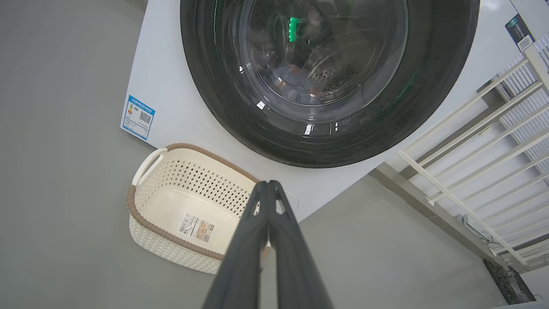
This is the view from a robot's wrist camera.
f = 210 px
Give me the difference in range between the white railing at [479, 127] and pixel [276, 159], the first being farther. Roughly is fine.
664 millimeters, approximately.
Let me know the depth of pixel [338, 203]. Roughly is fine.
Its depth is about 876 millimeters.
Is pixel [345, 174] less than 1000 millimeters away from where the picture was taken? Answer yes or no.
Yes.
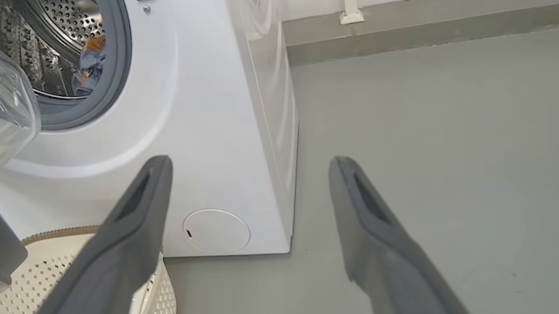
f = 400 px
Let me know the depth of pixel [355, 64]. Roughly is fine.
Its depth is about 1052 millimeters.
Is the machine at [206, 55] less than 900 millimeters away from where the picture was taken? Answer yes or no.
Yes.
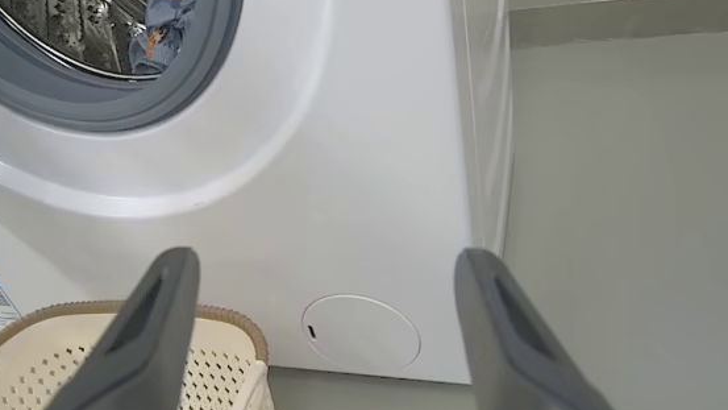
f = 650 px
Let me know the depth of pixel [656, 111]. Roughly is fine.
Its depth is about 831 millimeters.
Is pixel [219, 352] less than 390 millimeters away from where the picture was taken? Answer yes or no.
No.
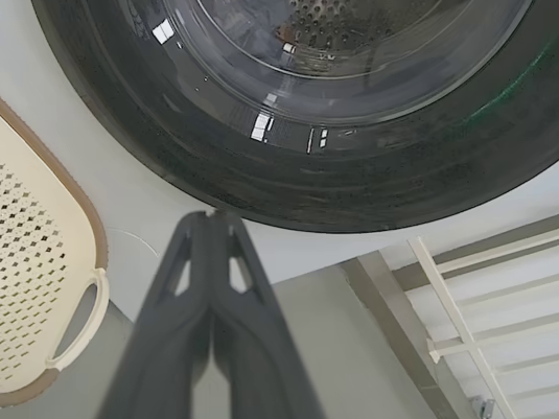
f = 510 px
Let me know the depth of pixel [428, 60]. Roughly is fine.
Its depth is about 404 millimeters.
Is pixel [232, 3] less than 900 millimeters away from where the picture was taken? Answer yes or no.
Yes.
